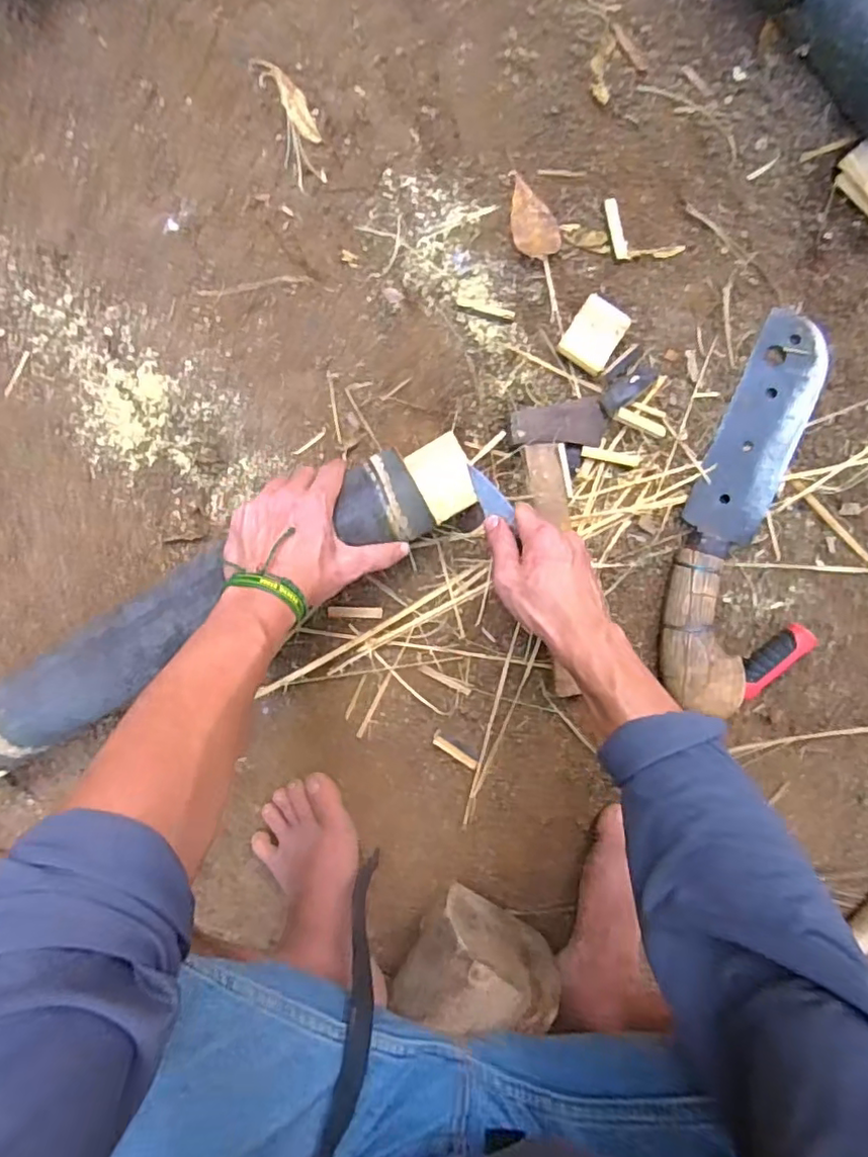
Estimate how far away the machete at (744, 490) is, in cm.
55.5
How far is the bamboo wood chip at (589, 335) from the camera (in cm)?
55.3
